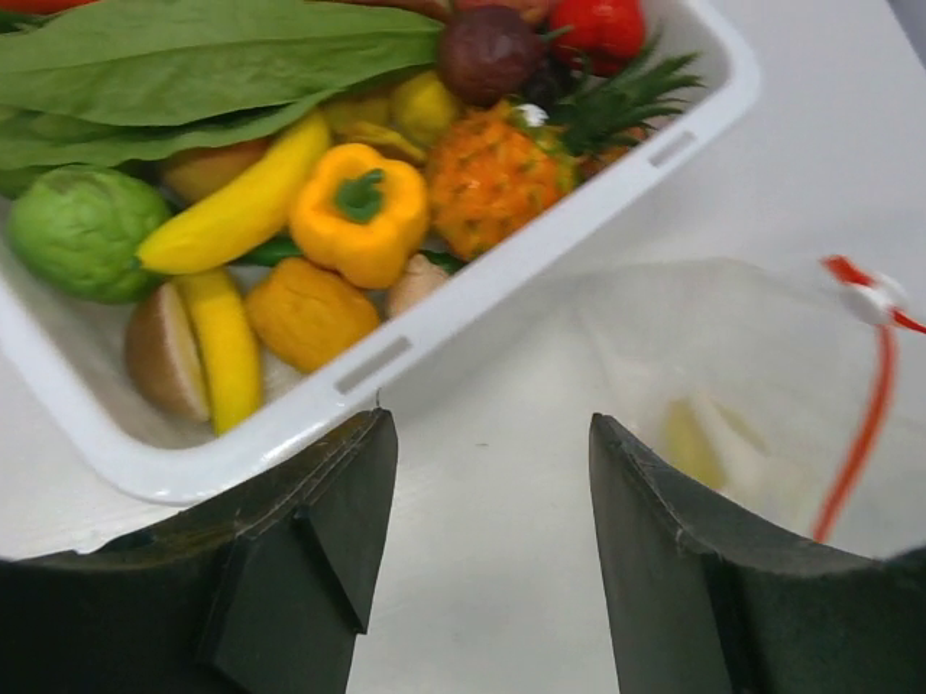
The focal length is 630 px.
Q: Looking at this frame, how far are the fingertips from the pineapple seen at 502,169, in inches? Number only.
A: 10.0
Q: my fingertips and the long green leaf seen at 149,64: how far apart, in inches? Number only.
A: 11.5
